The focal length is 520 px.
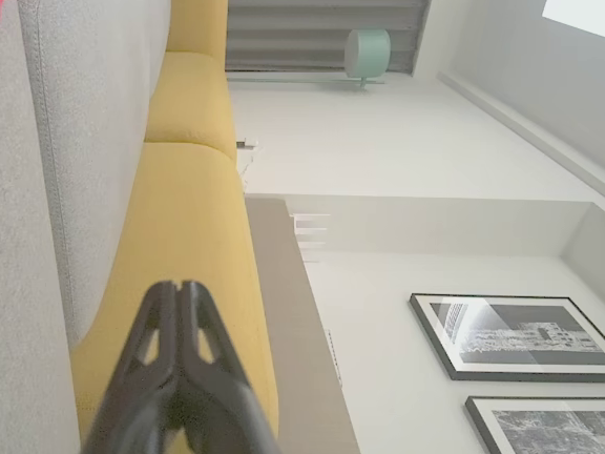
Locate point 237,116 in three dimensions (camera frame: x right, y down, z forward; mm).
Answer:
(-366, -629, 2939)

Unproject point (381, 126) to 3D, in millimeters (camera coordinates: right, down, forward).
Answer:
(415, -550, 3037)

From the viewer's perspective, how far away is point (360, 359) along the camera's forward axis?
70.81 inches

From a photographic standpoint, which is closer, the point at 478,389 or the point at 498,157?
the point at 478,389

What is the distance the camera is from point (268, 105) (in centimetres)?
316.8

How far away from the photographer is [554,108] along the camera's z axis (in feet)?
10.195

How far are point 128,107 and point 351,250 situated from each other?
5.072 feet

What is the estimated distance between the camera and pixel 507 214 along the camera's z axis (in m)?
2.436

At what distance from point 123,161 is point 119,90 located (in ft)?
0.426

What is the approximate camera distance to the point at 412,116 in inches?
128.31

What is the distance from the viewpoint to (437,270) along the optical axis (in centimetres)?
236.6

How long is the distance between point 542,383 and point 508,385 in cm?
10.9

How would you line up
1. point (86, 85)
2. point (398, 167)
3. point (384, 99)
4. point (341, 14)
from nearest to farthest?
point (86, 85) → point (398, 167) → point (384, 99) → point (341, 14)

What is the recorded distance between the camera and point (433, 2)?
3888 millimetres

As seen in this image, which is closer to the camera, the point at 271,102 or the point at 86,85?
the point at 86,85

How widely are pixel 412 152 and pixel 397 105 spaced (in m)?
0.780

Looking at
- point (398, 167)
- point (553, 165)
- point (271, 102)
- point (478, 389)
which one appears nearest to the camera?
point (478, 389)

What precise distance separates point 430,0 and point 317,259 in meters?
2.450

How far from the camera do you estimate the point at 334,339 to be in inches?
73.02

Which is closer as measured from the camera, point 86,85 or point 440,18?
point 86,85

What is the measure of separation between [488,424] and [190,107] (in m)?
1.470

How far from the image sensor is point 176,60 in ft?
8.535

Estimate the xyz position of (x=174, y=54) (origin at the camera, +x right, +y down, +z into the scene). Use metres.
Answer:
(-0.664, -0.916, 2.671)
